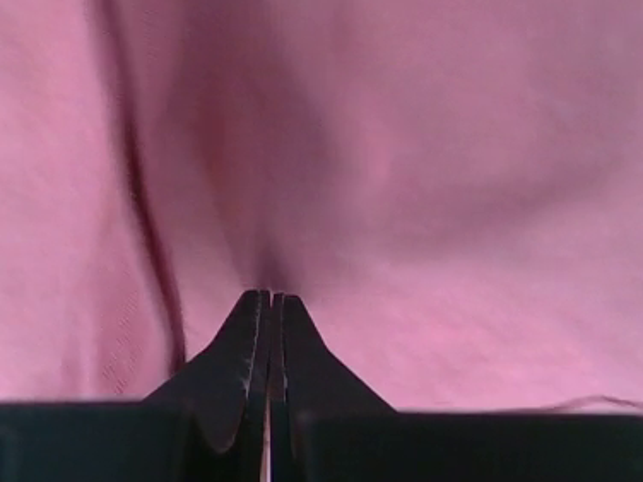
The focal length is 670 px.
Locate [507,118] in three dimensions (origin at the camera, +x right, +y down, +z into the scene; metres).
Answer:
(0.037, -0.025, 0.136)

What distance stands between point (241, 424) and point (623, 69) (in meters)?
0.100

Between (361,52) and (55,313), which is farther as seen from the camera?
(55,313)

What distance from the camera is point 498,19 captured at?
125mm

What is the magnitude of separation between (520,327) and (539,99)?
5.9 cm

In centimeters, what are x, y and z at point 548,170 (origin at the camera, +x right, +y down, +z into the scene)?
(4.7, -1.5, 14.1)

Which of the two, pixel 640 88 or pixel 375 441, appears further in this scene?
pixel 640 88

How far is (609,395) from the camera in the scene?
0.175 metres

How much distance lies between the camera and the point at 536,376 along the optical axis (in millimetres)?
174

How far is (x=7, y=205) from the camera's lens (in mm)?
156

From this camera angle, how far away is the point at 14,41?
0.133 metres

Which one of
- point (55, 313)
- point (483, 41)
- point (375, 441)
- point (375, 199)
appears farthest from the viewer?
point (55, 313)

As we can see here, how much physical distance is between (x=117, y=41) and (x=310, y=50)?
3.9cm

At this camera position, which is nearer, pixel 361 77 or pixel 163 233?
pixel 361 77

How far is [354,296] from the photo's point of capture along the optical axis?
0.537 feet

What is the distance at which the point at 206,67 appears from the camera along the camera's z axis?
13.4 cm

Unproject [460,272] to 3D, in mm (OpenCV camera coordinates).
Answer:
(32, 7, 158)

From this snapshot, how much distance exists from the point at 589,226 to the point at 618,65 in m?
0.036

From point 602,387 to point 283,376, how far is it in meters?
0.111

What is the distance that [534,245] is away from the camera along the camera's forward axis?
5.98 inches

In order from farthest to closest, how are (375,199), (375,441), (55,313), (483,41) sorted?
1. (55,313)
2. (375,199)
3. (483,41)
4. (375,441)

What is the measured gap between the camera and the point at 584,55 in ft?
0.418

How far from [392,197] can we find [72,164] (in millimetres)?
72
